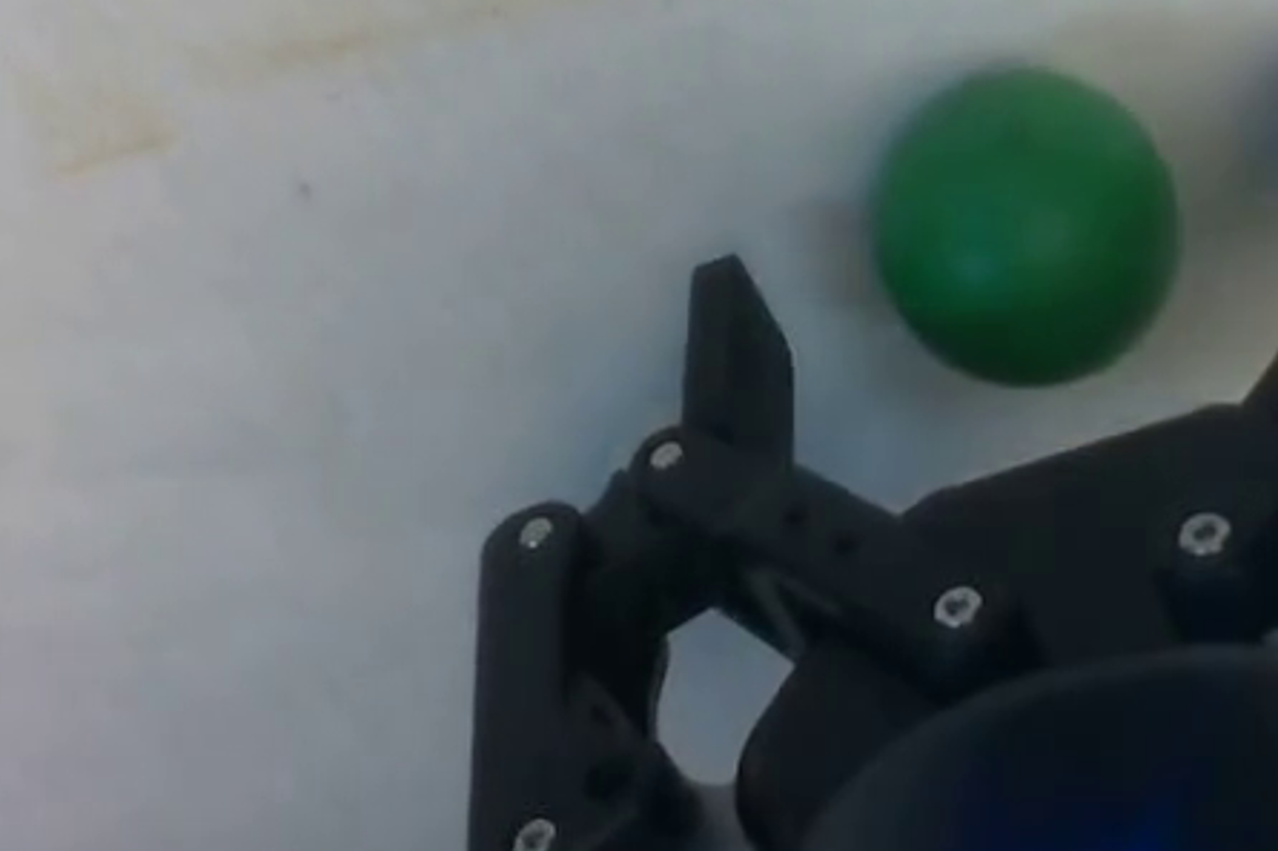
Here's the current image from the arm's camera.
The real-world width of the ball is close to 4.4 cm.
